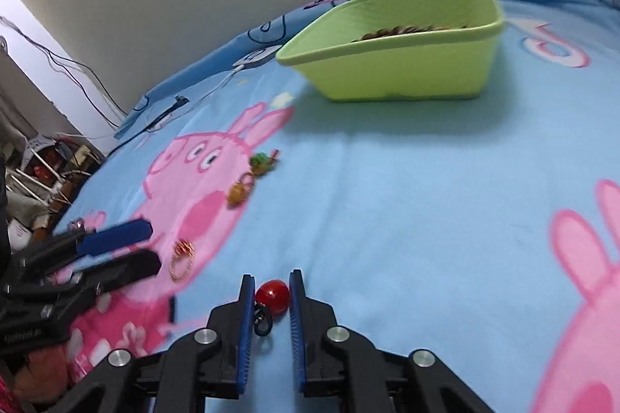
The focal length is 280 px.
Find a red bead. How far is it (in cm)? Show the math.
Location: (273, 294)
Endpoints: (266, 306), (284, 283)
Apparent size = √((284 − 266)² + (306 − 283)²) = 29 px
Real size ≈ 1.3 cm
Depth = focal length × real size / apparent size = 280 × 1.3 / 29 = 12.6 cm
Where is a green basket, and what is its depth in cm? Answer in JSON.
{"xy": [437, 64], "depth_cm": 12.2}
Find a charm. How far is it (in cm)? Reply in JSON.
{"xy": [184, 249], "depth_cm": 19.4}
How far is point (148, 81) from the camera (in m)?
0.607
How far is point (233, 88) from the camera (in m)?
0.374
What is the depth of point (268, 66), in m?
0.358
